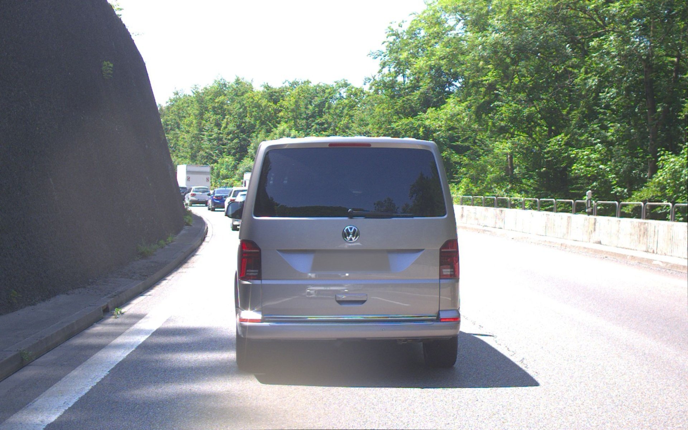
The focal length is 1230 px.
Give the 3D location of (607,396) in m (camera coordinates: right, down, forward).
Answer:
(2.02, 1.41, 9.36)

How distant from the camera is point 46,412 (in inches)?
337

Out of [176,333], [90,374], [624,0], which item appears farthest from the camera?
[624,0]

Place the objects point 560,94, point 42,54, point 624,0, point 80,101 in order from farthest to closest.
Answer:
point 560,94 > point 624,0 > point 80,101 > point 42,54

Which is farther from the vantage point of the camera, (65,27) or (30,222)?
(65,27)

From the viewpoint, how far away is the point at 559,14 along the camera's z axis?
46.1m

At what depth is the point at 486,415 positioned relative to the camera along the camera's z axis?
856 centimetres

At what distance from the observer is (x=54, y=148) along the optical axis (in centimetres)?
1776

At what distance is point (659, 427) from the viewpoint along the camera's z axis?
8.09 meters

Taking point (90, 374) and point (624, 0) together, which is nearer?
point (90, 374)

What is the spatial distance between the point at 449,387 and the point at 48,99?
1073 cm

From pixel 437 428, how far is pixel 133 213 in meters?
16.5

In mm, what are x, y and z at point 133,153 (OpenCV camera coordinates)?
(-4488, -1228, 26423)

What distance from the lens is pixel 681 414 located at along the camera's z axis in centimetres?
862

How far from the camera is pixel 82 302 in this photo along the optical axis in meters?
15.5

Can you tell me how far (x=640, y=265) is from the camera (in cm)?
2489

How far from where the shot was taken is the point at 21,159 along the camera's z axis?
15.5 m

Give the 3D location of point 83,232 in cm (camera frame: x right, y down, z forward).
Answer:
(-380, 31, 1806)

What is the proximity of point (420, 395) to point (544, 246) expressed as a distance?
24.3 metres

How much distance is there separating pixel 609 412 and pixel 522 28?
156 feet

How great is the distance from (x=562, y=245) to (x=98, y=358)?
76.2 feet

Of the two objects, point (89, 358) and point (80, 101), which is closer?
point (89, 358)

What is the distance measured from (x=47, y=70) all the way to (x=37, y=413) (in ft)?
36.8
